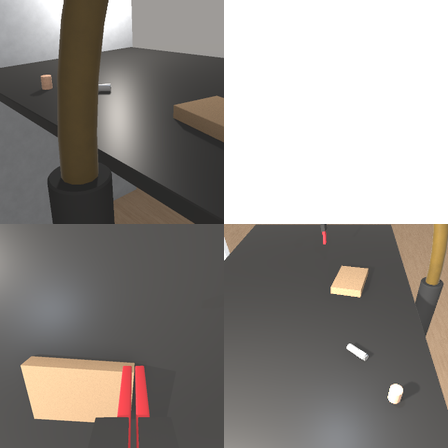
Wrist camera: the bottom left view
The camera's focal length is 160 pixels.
- the box approach depth from the gripper tips: 100mm
- Image vertical correction to aim the gripper at the box: down
- the box lateral offset from the jaws: left 103mm
